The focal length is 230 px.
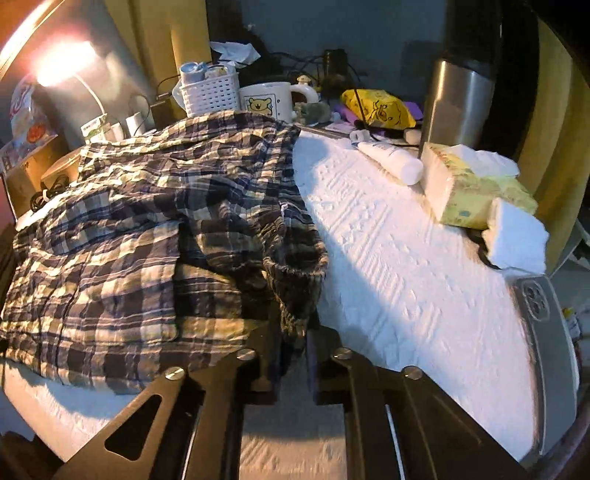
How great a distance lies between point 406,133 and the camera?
0.295 metres

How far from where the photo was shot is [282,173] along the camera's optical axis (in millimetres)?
227

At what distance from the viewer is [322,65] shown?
42.5 cm

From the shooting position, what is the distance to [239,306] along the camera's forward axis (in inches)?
4.92

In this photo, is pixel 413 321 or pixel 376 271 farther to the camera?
pixel 376 271

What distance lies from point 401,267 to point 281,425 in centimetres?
13.0

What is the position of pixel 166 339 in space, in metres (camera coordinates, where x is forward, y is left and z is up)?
(0.109, 0.073, -0.050)

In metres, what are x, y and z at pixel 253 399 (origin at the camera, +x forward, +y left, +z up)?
(0.065, 0.013, -0.050)

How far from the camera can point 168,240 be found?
15.0 centimetres

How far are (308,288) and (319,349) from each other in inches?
1.53

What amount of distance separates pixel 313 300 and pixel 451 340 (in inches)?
3.80

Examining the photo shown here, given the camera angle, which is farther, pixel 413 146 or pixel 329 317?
pixel 413 146

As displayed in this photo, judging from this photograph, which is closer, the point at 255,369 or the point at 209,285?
the point at 255,369

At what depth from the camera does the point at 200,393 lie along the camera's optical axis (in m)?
0.062

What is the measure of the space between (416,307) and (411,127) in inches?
12.30

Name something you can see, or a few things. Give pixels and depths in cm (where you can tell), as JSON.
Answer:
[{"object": "white basket", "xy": [210, 92], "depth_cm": 29.5}, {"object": "tissue pack", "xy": [468, 185], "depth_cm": 13.9}, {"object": "pants", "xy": [148, 222], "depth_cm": 16.9}, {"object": "white tube", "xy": [391, 159], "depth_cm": 21.7}, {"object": "steel tumbler", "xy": [461, 100]}, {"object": "mug", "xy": [269, 100], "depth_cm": 32.2}]

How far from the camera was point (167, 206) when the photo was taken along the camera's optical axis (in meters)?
0.161

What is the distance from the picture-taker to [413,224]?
18.1 cm
